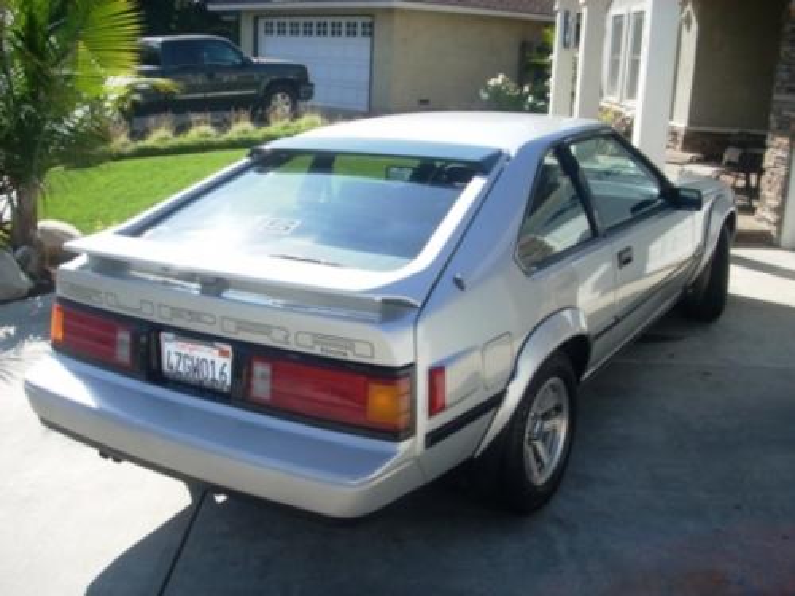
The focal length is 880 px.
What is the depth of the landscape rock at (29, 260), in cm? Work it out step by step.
Opposite edges: (16, 248), (36, 278)
True span ≈ 29.2 cm
Apparent span = √((36 - 16)² + (278 - 248)²) = 36 px
Distance = focal length × true span / apparent span = 880 × 29.2 / 36 = 713.8 cm
